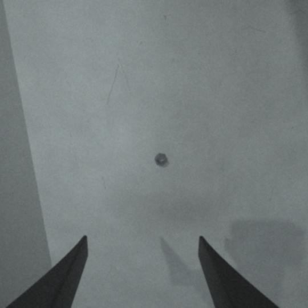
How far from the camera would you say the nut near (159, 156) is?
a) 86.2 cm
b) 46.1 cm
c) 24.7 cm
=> c
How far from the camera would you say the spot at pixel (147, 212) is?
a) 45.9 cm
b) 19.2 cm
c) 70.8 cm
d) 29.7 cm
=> d
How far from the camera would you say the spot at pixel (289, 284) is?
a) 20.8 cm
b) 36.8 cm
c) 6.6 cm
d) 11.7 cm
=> b
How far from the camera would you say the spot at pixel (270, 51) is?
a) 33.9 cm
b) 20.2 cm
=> b
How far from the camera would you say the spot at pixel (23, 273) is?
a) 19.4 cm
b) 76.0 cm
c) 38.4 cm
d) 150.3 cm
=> d
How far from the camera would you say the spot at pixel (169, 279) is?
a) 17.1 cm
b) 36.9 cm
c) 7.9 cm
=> b
